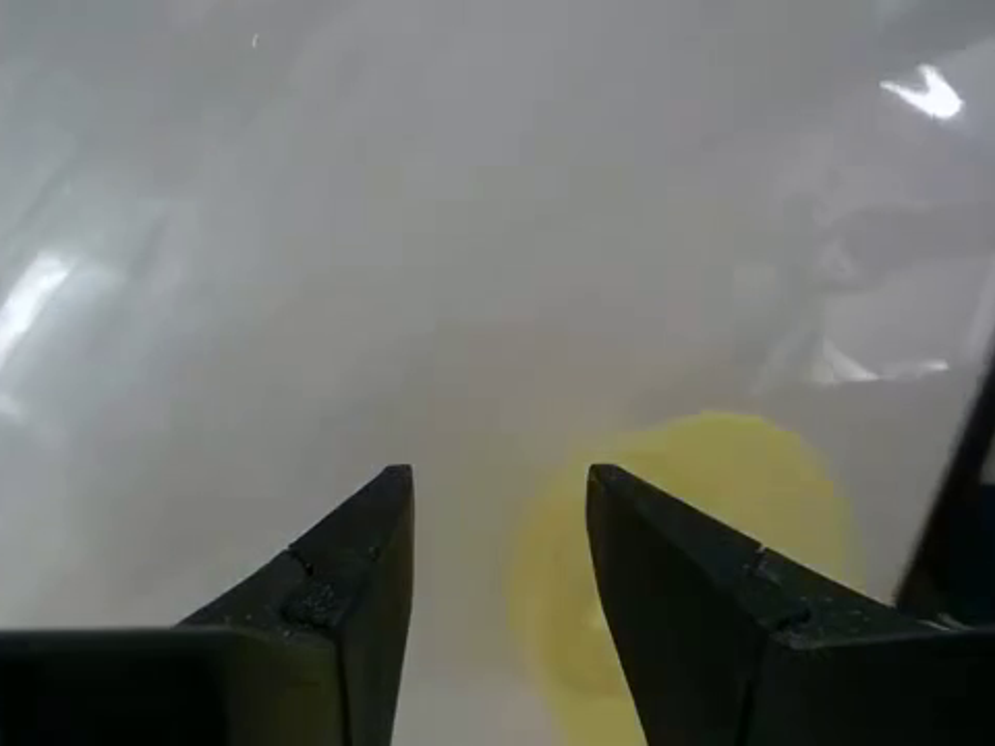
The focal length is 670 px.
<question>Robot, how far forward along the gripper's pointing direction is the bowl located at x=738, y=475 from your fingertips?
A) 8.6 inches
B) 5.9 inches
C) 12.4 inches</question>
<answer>B</answer>
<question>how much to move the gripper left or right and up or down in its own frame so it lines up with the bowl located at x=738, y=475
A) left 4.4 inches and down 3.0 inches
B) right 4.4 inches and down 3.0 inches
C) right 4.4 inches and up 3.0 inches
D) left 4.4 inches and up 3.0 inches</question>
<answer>B</answer>
